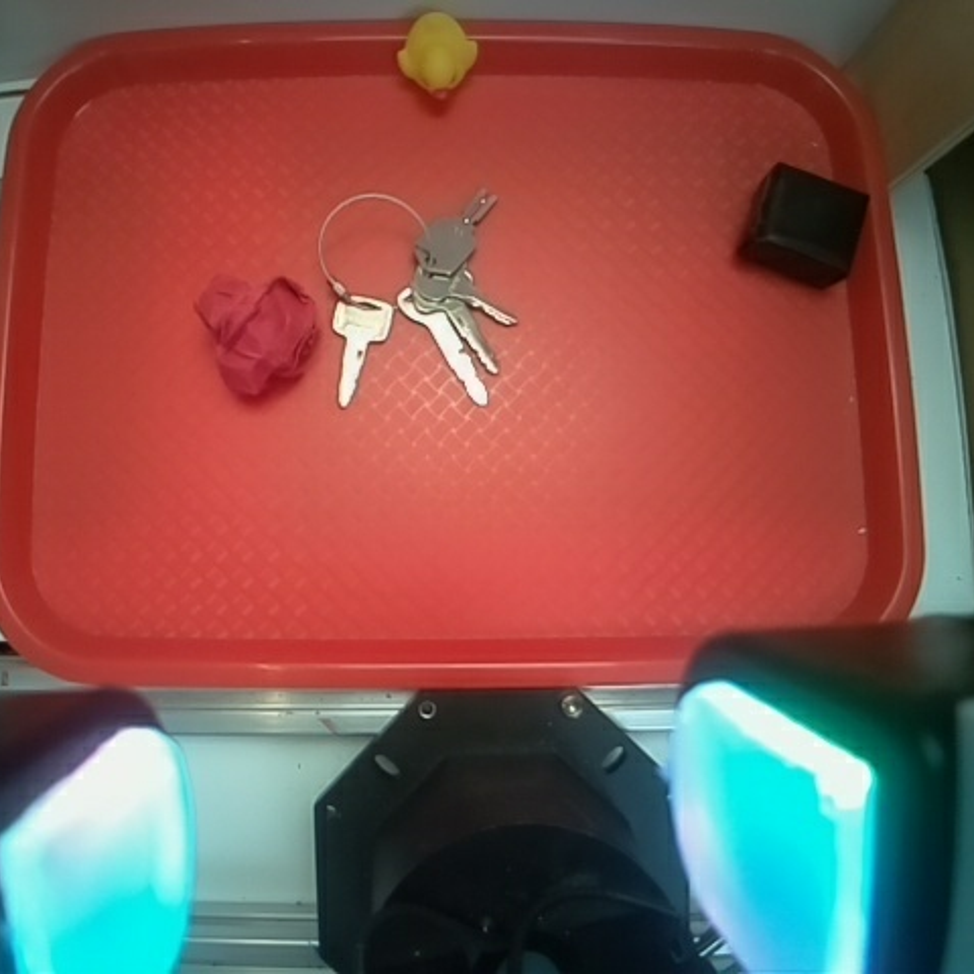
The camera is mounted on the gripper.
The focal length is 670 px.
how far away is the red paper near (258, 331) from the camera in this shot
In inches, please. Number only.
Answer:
10.6
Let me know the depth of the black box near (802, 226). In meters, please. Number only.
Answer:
0.287
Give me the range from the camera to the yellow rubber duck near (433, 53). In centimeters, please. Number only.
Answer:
29.4
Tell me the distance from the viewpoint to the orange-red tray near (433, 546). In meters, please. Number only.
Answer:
0.292
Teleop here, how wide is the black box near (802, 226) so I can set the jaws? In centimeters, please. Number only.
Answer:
5.0
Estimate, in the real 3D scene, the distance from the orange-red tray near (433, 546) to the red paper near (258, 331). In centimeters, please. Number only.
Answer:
11.5
